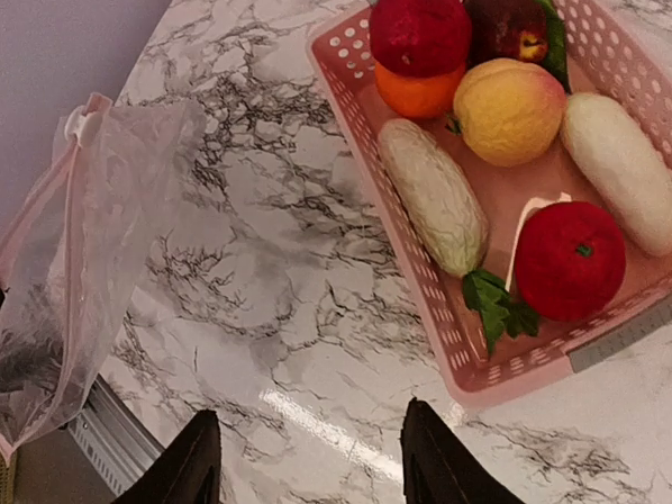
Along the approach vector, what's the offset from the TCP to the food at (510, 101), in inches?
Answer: Approximately 6.2 in.
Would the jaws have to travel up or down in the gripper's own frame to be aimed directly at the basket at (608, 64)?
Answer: It's up in the gripper's frame.
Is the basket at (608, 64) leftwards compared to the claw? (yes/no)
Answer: no
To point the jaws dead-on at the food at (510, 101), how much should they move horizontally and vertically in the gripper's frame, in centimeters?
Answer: Move 12.7 cm to the right and 6.9 cm up.
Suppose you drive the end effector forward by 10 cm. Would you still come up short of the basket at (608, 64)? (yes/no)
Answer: yes
